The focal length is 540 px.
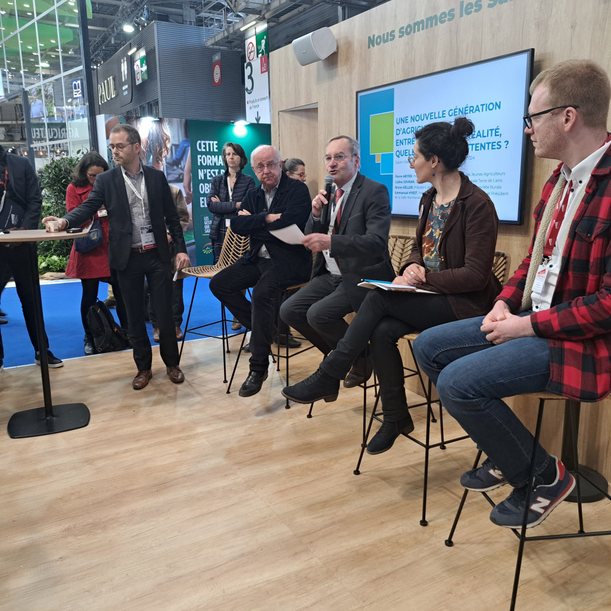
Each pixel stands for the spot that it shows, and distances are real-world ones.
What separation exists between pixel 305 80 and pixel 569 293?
11.6ft

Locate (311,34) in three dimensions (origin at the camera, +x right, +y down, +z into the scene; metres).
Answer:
(0.05, -2.03, 4.05)

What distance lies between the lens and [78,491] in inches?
94.7

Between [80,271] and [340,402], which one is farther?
[80,271]

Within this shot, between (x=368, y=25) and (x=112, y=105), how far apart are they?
15.1m

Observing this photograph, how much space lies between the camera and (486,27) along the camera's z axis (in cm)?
288

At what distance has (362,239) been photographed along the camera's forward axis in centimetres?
273

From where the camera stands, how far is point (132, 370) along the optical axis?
13.3 ft

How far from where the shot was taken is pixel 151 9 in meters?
13.4

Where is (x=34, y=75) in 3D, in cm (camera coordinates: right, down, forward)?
(-473, -400, 942)

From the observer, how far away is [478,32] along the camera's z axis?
294 cm

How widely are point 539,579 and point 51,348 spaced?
4152mm

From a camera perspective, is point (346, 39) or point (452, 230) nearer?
point (452, 230)

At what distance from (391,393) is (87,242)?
315cm

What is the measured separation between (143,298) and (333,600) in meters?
2.53

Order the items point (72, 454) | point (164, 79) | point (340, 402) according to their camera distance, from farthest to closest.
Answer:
point (164, 79), point (340, 402), point (72, 454)

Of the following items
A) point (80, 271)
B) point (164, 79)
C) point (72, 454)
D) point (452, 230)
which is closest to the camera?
point (452, 230)

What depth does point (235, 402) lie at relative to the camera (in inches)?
135

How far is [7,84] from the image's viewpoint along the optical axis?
30.5 ft

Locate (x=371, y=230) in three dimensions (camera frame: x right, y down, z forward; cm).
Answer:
(34, -39, 280)

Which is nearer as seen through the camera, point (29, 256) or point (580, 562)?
point (580, 562)

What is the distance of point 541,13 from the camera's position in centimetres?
258

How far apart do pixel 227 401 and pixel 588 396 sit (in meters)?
2.38
